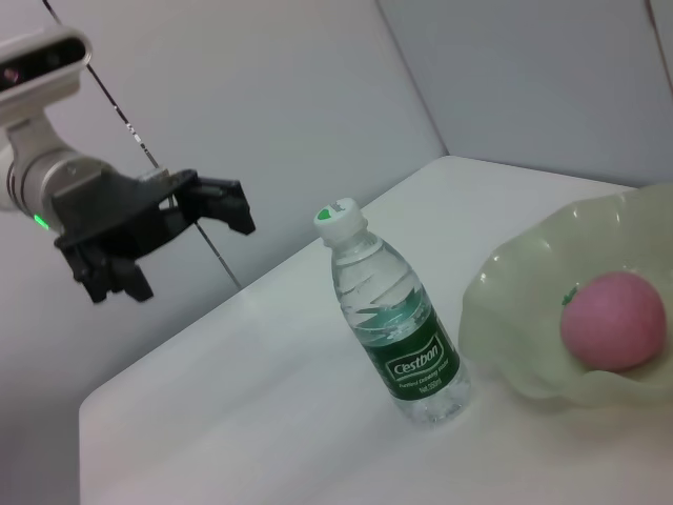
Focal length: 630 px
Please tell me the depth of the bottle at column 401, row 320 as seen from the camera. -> 16.9 inches
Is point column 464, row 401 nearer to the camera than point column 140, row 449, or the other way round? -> point column 464, row 401
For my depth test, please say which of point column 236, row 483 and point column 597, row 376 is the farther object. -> point column 236, row 483
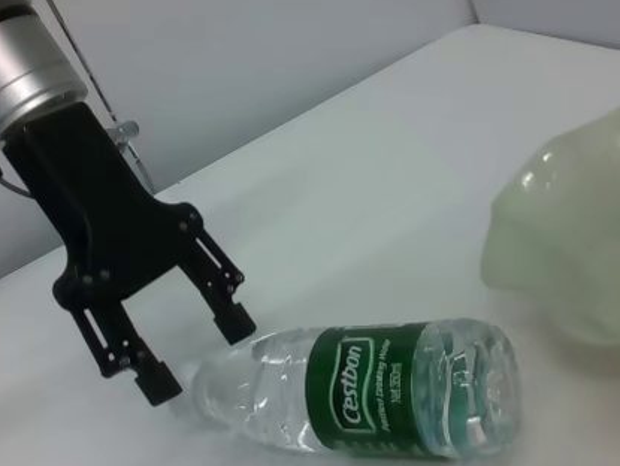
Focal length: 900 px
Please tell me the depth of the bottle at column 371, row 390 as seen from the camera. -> 15.4 inches
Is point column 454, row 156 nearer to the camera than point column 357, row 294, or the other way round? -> point column 357, row 294
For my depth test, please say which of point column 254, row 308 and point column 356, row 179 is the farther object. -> point column 356, row 179
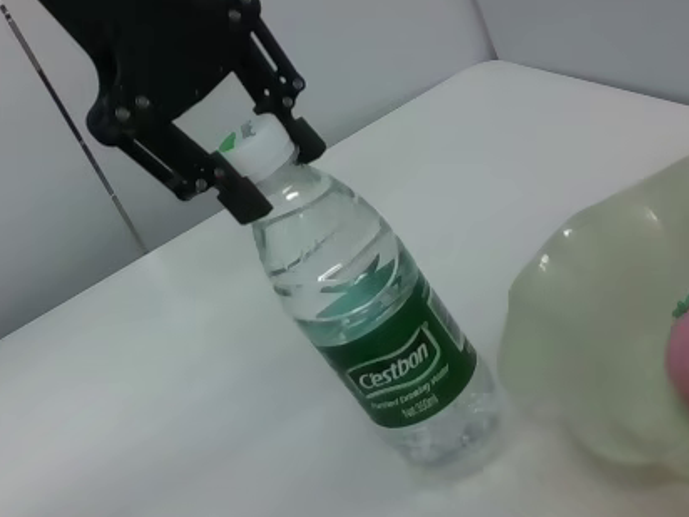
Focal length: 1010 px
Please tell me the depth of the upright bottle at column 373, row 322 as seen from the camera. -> 16.9 inches
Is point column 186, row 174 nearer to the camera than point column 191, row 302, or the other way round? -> point column 186, row 174
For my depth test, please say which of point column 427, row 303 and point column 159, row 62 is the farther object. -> point column 427, row 303
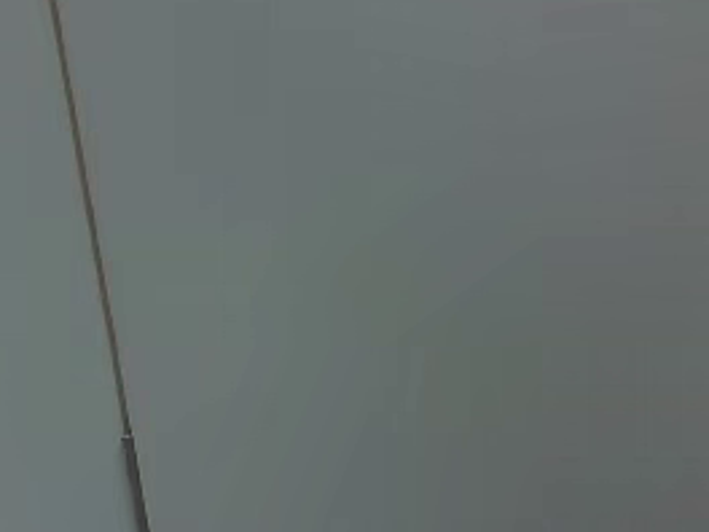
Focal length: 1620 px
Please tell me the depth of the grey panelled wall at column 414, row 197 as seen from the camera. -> 14.8 inches
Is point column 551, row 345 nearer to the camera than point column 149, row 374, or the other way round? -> point column 551, row 345
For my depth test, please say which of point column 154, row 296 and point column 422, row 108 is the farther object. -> point column 154, row 296
